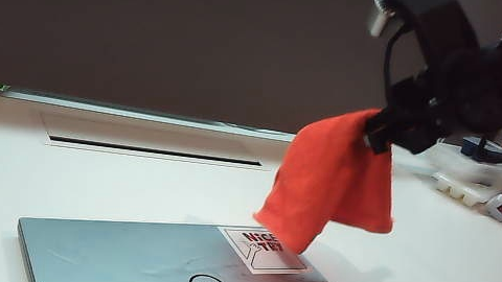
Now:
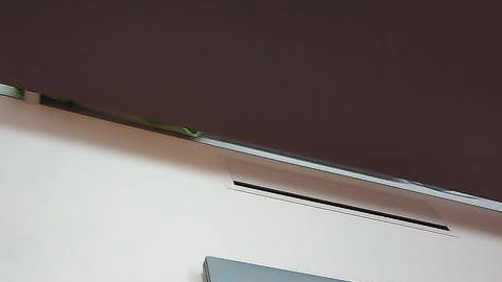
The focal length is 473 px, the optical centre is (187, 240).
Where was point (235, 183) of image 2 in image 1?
[52, 138]
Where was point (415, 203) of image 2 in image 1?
[231, 143]
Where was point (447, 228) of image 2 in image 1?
[259, 163]
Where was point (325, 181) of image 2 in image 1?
[147, 129]
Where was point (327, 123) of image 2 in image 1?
[140, 70]
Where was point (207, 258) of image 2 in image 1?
[21, 220]
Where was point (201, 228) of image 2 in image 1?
[15, 189]
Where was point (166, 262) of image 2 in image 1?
out of view
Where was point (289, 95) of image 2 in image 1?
[96, 42]
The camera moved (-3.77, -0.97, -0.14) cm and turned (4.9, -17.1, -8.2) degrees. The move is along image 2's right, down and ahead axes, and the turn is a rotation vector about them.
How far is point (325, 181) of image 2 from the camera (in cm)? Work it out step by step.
In image 1: (147, 129)
Lens distortion: small
Corrected for the turn = (147, 129) rotated by (-4.9, 17.1, 8.2) degrees = (303, 175)
Disparity in x = 303 - 325 = -22 px
Pixels from centre = 303 - 187 = 116 px
Depth = (focal length * move right - pixels from centre * move ahead) / disparity = (473 * (-3.77) - 116 * (-0.14)) / (-22) = (-1783.21 - (-16.24)) / (-22) = -1766.97 / (-22) = 80.3 cm
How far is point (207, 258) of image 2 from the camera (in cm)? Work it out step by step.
In image 1: (21, 220)
Lens distortion: small
Corrected for the turn = (21, 220) rotated by (-4.9, 17.1, 8.2) degrees = (170, 248)
Disparity in x = 170 - 207 = -37 px
Pixels from centre = 170 - 187 = -17 px
Depth = (focal length * move right - pixels from centre * move ahead) / disparity = (473 * (-3.77) - (-17) * (-0.14)) / (-37) = (-1783.21 - 2.38) / (-37) = -1785.59 / (-37) = 48.3 cm
